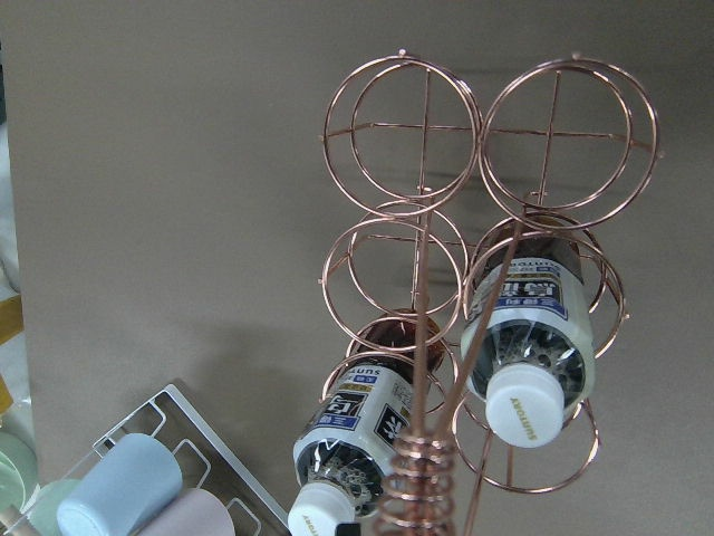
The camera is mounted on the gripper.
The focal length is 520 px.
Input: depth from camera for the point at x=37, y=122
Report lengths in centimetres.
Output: approximately 52.0 centimetres
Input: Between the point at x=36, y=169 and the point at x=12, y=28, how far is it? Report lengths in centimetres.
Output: approximately 13.5 centimetres
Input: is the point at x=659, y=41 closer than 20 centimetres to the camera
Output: no
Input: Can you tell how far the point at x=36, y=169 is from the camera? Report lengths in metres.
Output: approximately 0.534 metres
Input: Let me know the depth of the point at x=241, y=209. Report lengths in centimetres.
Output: approximately 50.2 centimetres
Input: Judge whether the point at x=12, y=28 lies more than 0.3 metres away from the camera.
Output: yes
